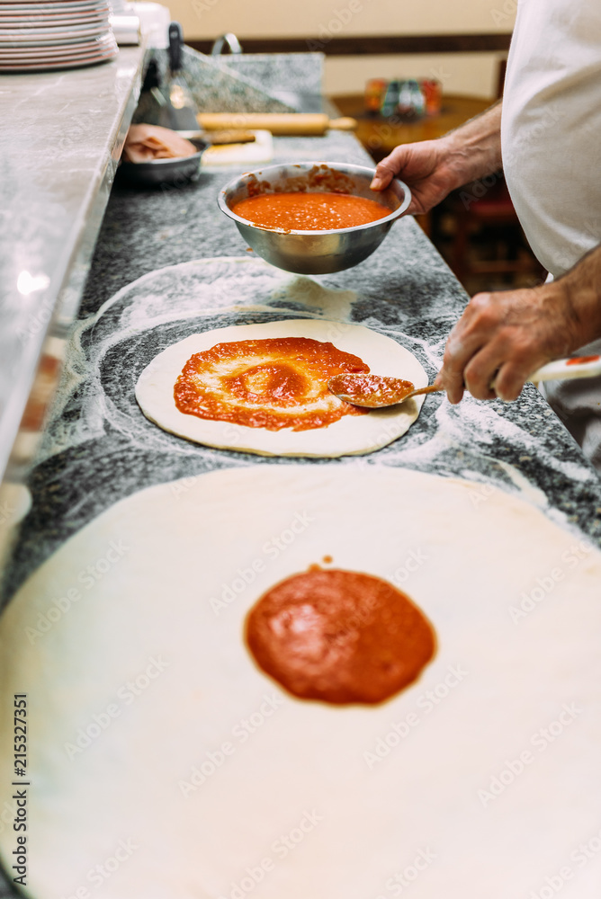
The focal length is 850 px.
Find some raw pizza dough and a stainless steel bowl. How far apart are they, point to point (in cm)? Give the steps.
Raw pizza dough: at (287, 440), depth ≈ 82.2 cm
Stainless steel bowl: at (314, 241), depth ≈ 97.1 cm
Difference across the image ≈ 23.1 cm
Depth difference = 97.1 - 82.2 = 14.9 cm
Total distance = sqrt(difference across the image^2 + depth difference^2) = sqrt(23.1^2 + 14.9^2) = 27.5 cm
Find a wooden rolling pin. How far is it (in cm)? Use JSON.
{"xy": [275, 121], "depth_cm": 177.0}
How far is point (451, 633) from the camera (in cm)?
66.3
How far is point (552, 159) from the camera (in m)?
0.919
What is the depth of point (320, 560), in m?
0.711
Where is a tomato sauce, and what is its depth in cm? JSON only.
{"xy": [267, 384], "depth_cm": 89.3}
